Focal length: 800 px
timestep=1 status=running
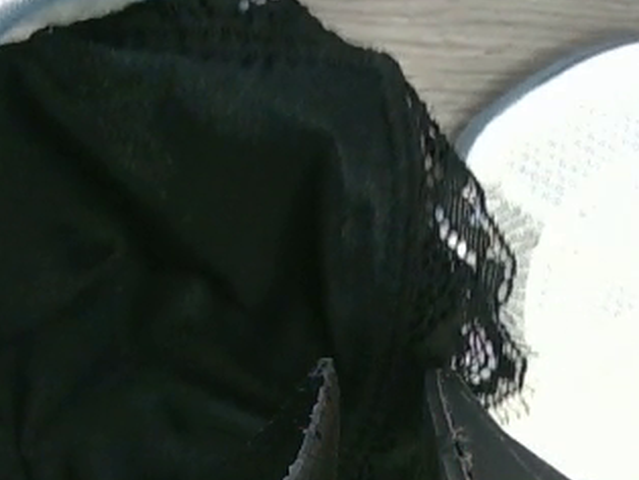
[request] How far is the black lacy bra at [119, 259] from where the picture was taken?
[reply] ~20.3 cm.
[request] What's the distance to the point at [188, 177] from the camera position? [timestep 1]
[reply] ~18.4 cm.
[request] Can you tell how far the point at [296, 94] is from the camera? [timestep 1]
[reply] ~16.9 cm.
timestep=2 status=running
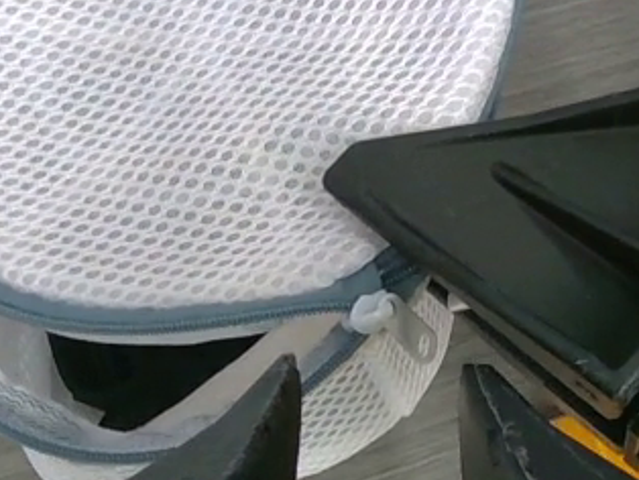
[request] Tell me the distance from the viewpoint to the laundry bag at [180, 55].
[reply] ~18.1 cm.
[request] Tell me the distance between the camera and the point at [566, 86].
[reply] ~33.6 cm.
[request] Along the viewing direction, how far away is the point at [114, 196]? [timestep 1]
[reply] ~19.5 cm.
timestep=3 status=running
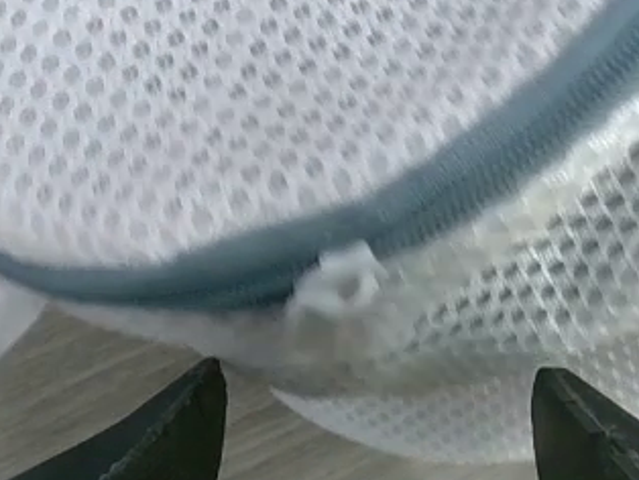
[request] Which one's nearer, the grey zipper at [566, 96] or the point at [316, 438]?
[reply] The grey zipper at [566, 96].
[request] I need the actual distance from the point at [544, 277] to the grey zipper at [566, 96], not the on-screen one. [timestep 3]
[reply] ~3.5 cm.
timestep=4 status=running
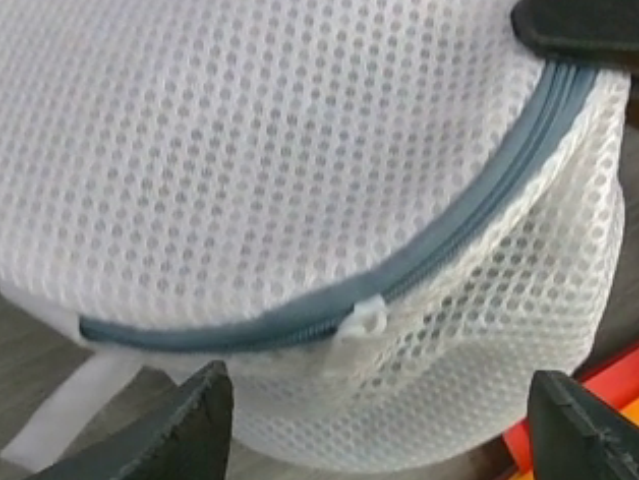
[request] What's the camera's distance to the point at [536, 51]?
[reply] ~17.1 cm.
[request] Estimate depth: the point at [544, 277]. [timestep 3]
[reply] ~12.6 cm.
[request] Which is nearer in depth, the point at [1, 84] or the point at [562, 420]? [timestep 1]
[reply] The point at [1, 84].
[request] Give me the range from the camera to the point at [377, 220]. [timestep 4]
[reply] ~17.1 cm.
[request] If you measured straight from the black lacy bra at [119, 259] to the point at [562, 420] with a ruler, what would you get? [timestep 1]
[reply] ~13.8 cm.
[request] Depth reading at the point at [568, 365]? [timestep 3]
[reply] ~14.0 cm.
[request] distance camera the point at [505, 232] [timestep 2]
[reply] ~14.3 cm.
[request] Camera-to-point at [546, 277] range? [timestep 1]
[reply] ~23.0 cm.
